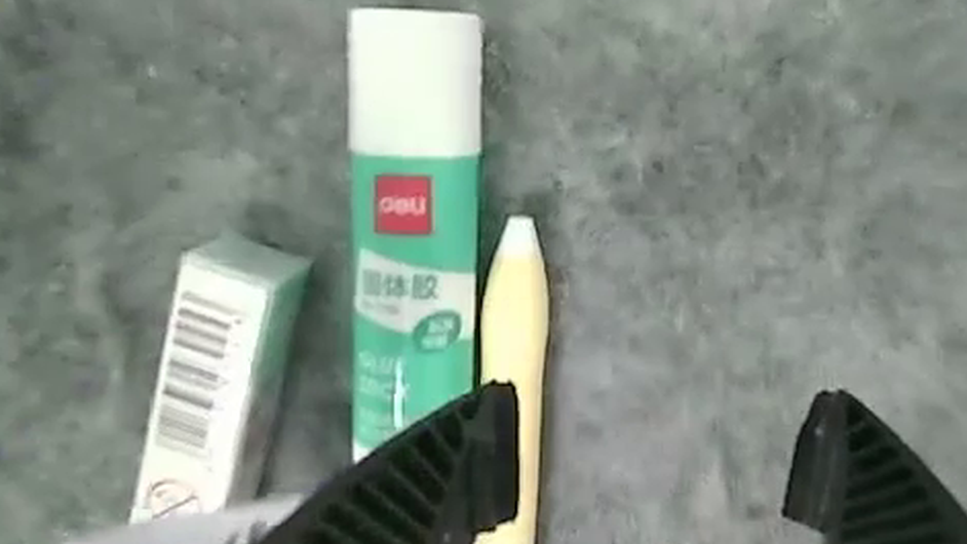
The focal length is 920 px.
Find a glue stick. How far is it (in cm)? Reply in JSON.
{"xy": [411, 222], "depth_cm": 14.3}
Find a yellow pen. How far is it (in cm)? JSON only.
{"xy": [508, 323], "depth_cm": 15.2}
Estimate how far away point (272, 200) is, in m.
0.160
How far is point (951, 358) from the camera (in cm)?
15.7
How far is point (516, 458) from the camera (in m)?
0.124
